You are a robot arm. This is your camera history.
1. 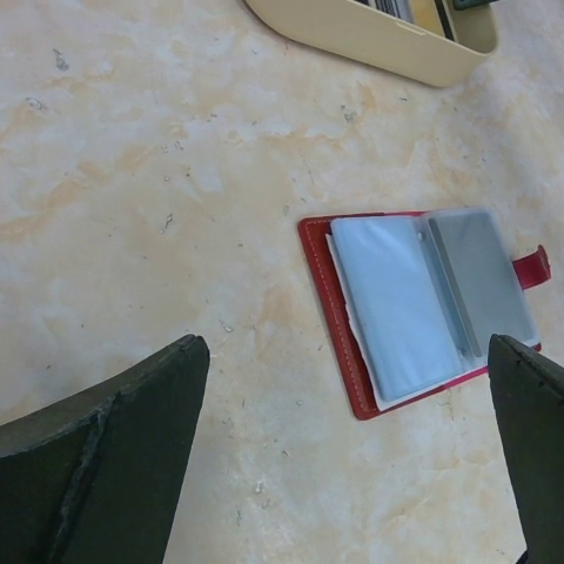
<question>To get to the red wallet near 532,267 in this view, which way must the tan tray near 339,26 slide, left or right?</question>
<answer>right</answer>
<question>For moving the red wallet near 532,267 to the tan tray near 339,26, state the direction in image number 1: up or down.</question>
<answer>up</answer>
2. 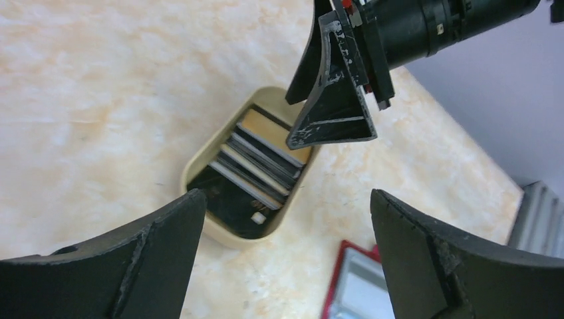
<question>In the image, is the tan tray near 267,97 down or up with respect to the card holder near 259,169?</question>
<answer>up</answer>
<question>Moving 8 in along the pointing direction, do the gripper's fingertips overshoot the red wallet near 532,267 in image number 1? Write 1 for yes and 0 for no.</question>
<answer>1</answer>
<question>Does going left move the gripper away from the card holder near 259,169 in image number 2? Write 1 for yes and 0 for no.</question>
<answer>0</answer>
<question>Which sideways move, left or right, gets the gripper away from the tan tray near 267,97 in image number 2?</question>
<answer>right</answer>
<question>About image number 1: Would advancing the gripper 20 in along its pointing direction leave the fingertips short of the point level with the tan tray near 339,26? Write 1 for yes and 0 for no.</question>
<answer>0</answer>
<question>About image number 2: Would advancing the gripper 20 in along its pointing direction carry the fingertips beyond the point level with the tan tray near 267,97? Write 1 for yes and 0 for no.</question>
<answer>1</answer>
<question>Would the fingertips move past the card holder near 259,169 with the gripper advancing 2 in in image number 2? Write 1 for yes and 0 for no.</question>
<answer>0</answer>
